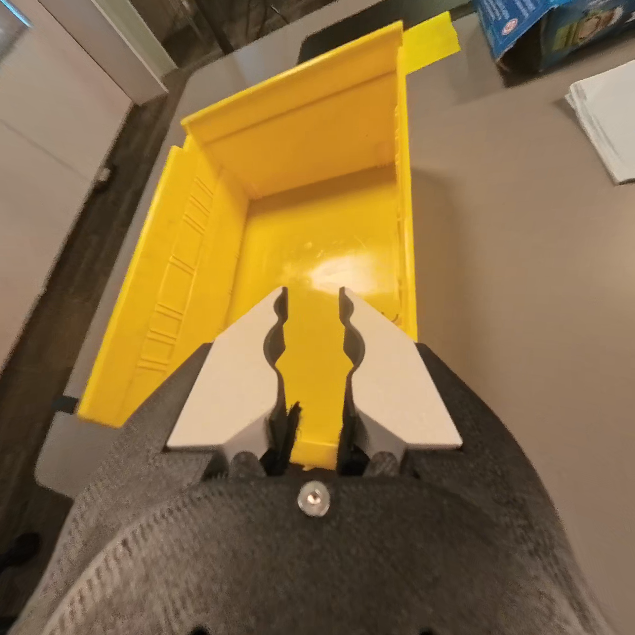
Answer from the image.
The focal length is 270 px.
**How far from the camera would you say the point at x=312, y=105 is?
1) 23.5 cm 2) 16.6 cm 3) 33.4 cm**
1)

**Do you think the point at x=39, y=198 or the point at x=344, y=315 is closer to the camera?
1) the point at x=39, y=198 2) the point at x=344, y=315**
2)

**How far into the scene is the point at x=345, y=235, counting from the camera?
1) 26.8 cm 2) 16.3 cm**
1)

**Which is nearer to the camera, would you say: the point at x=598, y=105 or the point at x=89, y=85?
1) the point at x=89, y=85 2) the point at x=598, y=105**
2)

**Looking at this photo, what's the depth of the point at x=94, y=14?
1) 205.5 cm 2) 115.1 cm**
1)

